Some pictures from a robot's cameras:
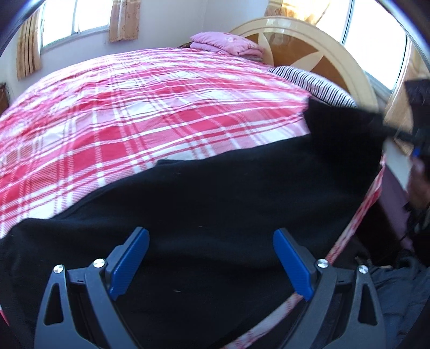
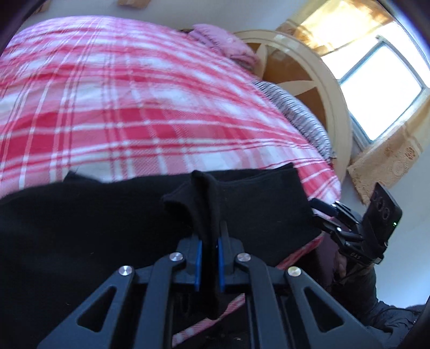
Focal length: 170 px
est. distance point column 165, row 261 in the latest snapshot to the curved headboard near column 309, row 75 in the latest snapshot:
1.355 metres
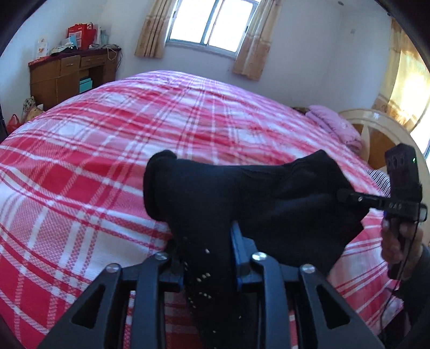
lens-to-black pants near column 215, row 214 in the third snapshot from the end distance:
0.130 metres
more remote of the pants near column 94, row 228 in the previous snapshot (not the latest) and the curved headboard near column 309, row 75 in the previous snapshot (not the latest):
the curved headboard
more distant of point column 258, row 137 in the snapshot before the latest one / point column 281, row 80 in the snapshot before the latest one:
point column 281, row 80 in the snapshot before the latest one
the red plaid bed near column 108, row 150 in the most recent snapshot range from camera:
0.180 metres
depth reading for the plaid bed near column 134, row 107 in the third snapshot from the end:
0.239 metres
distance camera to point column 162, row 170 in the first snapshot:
0.135 metres
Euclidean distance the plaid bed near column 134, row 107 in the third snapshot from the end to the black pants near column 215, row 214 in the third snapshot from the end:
0.232 metres
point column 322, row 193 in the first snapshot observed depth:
0.174 metres
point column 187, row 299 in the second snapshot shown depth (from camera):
0.098 metres
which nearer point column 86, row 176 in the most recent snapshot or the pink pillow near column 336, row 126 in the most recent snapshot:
point column 86, row 176 in the most recent snapshot
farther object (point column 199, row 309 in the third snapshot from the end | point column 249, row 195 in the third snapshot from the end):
point column 249, row 195 in the third snapshot from the end
